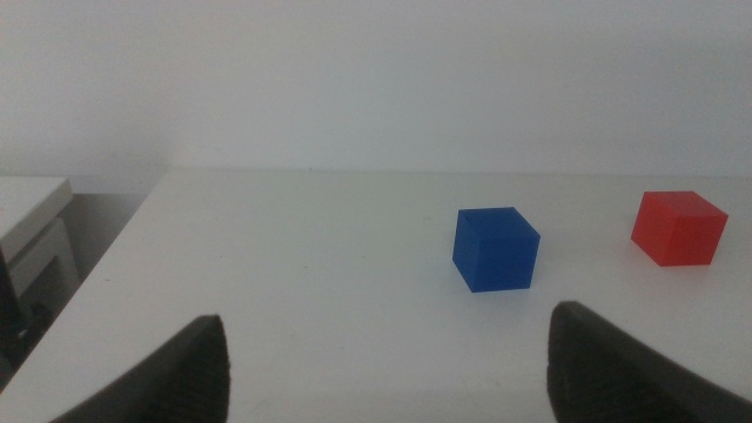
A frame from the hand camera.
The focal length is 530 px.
### Quick one: is the blue cube at [497, 240] under 0.05 m wide? Write 1 for yes and 0 for no.
0

